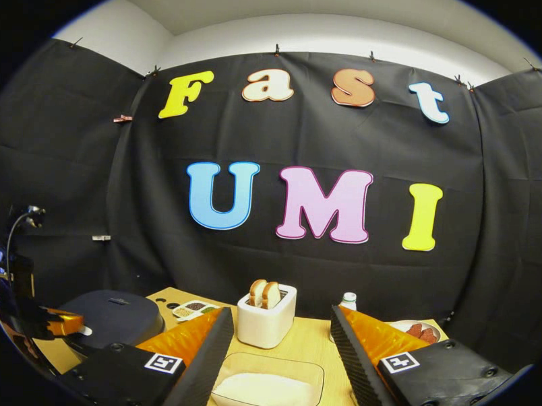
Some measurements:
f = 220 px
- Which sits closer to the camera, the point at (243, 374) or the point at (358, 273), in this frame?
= point at (243, 374)
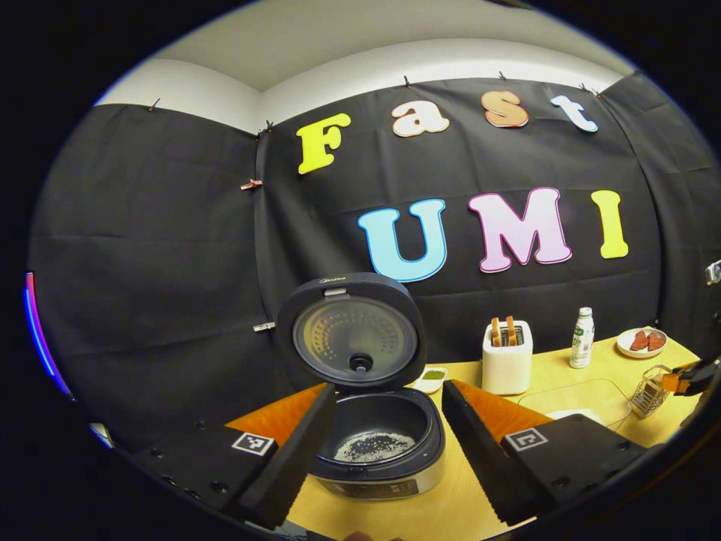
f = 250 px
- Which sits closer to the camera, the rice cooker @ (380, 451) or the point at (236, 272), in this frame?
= rice cooker @ (380, 451)
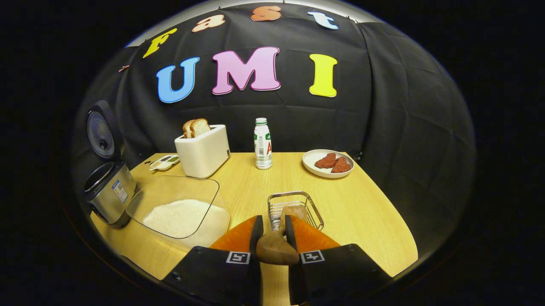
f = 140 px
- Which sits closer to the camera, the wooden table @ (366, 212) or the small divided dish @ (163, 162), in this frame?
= wooden table
